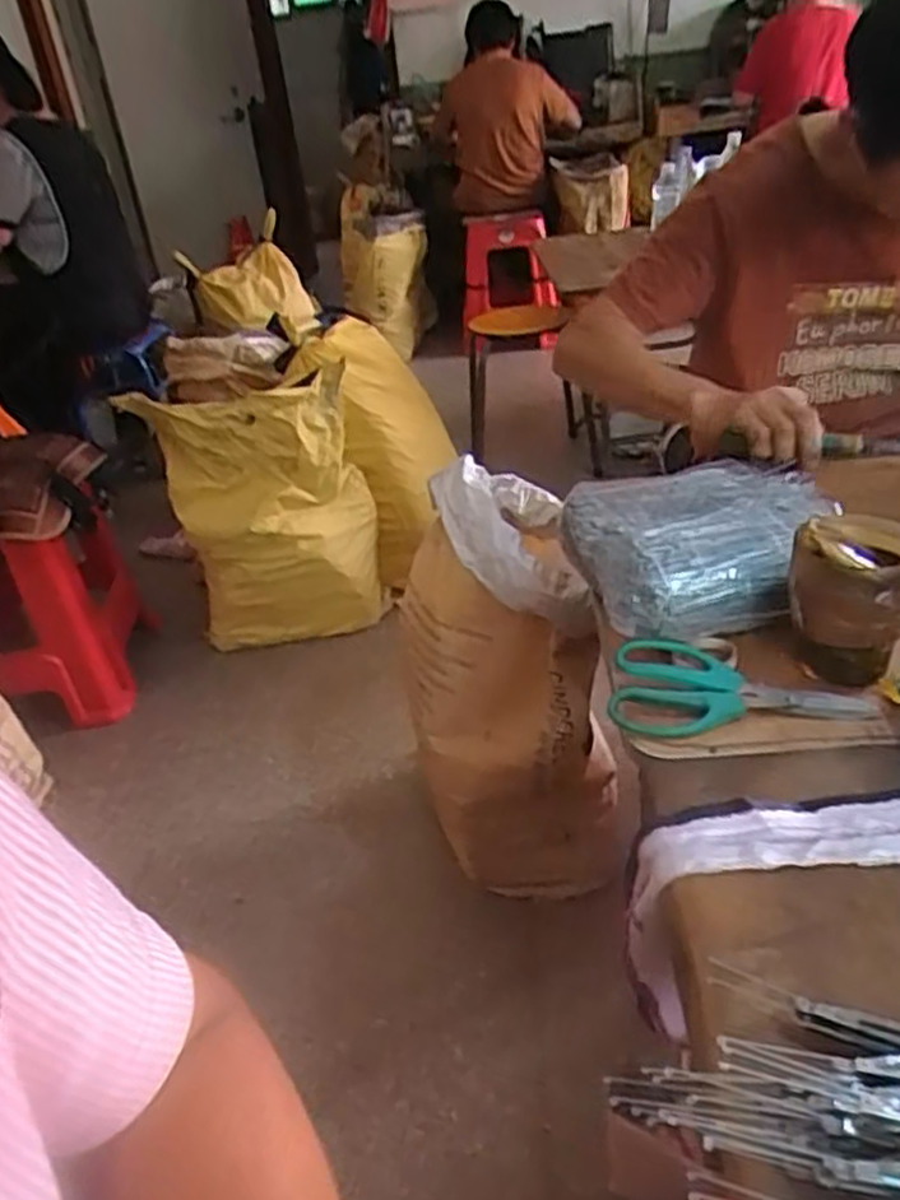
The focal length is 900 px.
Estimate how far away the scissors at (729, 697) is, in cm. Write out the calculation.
Edges: (608, 704), (877, 704)
Real size across the view ≈ 20.1 cm
Size in pixels = 877 - 608 = 269 px
Depth = focal length · real size / size in pixels = 900 · 20.1 / 269 = 67.2 cm
